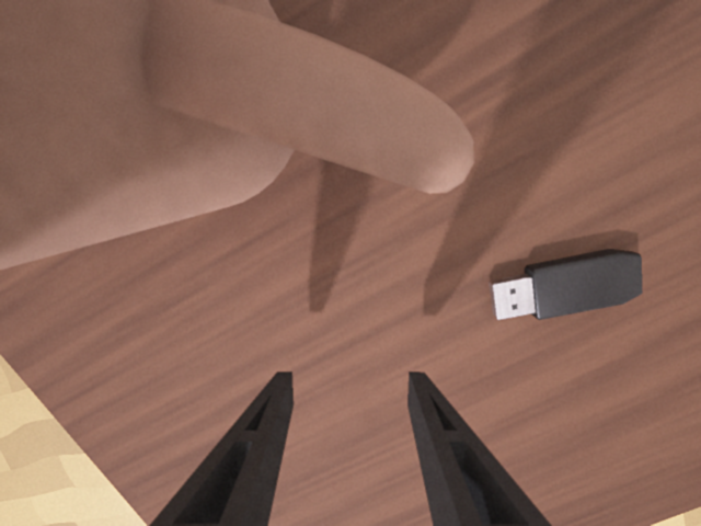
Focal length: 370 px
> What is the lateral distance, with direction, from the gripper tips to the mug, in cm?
About 2.2 cm to the left, I think.
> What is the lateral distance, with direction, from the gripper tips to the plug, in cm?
About 6.7 cm to the right, I think.
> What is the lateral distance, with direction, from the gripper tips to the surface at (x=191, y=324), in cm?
About 5.5 cm to the left, I think.
